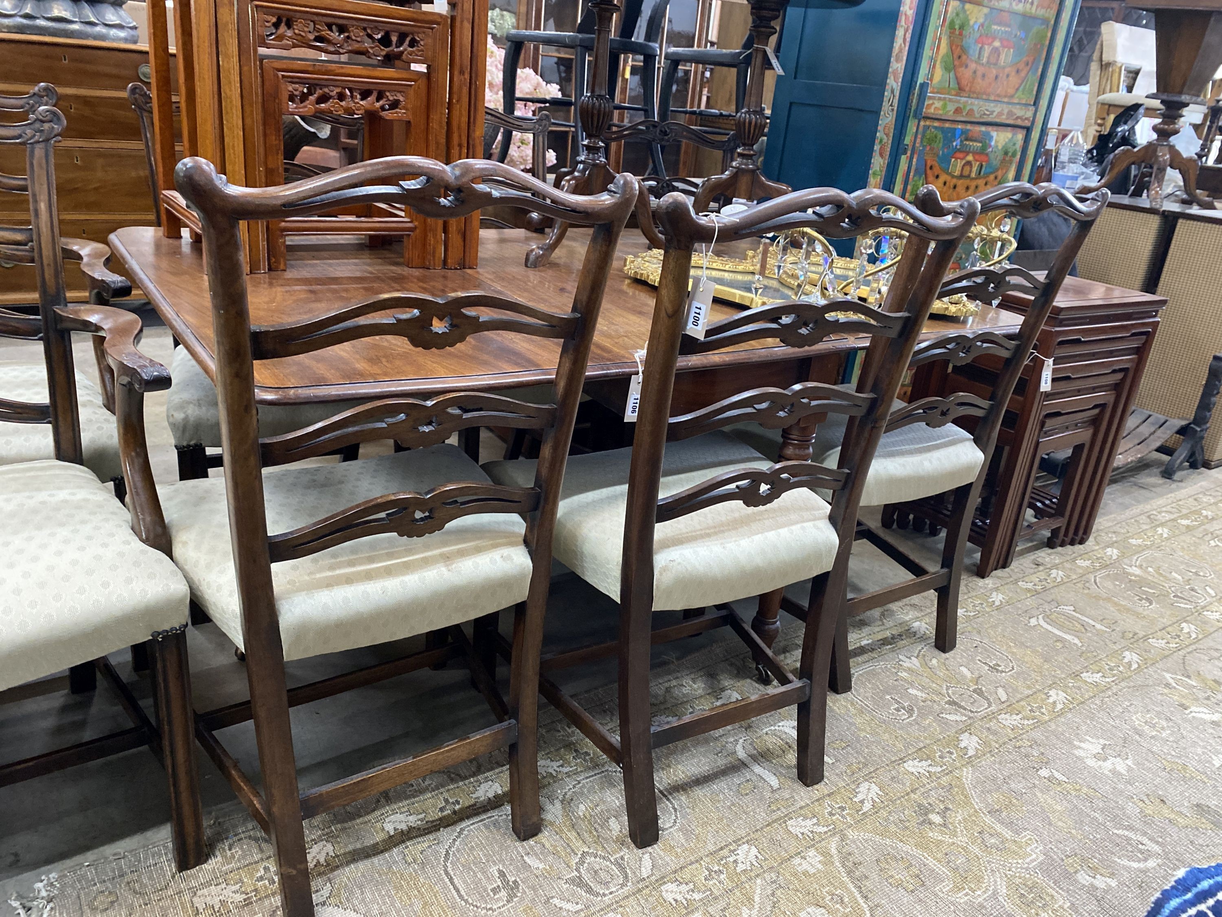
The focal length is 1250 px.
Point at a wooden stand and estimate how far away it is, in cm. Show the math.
Location: (1055, 419)
Opposite edges: (976, 571), (1128, 290)
Size in pixels = sqrt((1128 - 976)^2 + (571 - 290)^2) = 319 px
Actual size ≈ 71.1 cm
Depth = focal length * actual size / size in pixels = 1250 * 71.1 / 319 = 278.6 cm
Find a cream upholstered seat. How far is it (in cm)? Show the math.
Location: (361, 566)
Opposite edges: (174, 548), (529, 559)
Size in pixels = sqrt((529 - 174)^2 + (559 - 548)^2) = 355 px
Actual size ≈ 47.7 cm
Depth = focal length * actual size / size in pixels = 1250 * 47.7 / 355 = 168.0 cm
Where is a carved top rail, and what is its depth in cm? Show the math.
Location: (413, 193)
Opposite edges: (179, 190), (637, 193)
Size in pixels = sqrt((637 - 179)^2 + (193 - 190)^2) = 458 px
Actual size ≈ 51.1 cm
Depth = focal length * actual size / size in pixels = 1250 * 51.1 / 458 = 139.5 cm
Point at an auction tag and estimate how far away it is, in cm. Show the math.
Location: (634, 389)
Opposite edges: (628, 422), (642, 350)
Size in pixels = sqrt((642 - 628)^2 + (422 - 350)^2) = 73 px
Actual size ≈ 10.5 cm
Depth = focal length * actual size / size in pixels = 1250 * 10.5 / 73 = 179.8 cm
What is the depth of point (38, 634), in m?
1.51
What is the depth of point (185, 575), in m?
1.67
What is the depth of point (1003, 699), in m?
2.35
